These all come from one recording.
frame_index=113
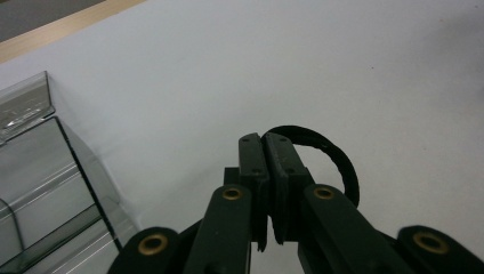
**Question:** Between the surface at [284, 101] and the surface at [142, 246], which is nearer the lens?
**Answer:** the surface at [142, 246]

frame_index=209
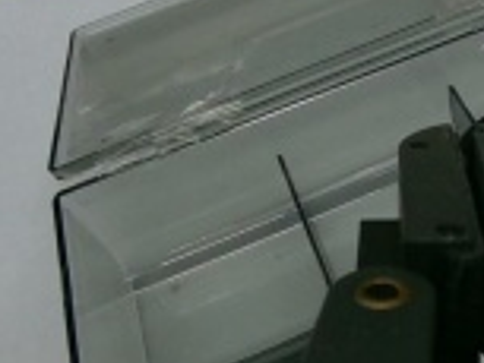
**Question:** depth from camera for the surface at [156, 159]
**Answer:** about 8.1 inches

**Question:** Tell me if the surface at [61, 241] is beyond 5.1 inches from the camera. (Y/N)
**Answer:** Y

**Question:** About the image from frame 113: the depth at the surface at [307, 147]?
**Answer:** about 7.5 inches

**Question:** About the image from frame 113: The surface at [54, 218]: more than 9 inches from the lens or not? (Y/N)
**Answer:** N

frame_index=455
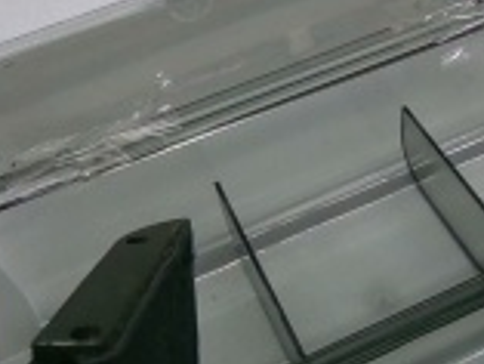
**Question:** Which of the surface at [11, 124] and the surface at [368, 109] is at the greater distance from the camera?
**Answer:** the surface at [11, 124]

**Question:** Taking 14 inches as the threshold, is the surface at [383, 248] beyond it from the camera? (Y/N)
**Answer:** N

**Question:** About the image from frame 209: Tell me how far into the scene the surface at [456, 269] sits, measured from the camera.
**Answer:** about 2.9 inches

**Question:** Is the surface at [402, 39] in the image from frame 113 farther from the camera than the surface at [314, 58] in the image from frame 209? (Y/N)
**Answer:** Y

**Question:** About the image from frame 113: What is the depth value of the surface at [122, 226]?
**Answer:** about 6.2 inches

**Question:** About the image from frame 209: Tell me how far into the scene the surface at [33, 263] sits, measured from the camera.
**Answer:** about 10.1 inches

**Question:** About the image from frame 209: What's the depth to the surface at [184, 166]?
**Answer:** about 8.3 inches

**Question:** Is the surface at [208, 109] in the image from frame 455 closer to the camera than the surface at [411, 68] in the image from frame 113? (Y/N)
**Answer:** Y

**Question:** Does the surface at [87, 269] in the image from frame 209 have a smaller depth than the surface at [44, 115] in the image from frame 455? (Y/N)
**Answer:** Y

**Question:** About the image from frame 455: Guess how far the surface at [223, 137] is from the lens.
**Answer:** about 7.0 inches

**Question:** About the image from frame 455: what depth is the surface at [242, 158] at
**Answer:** about 7.3 inches

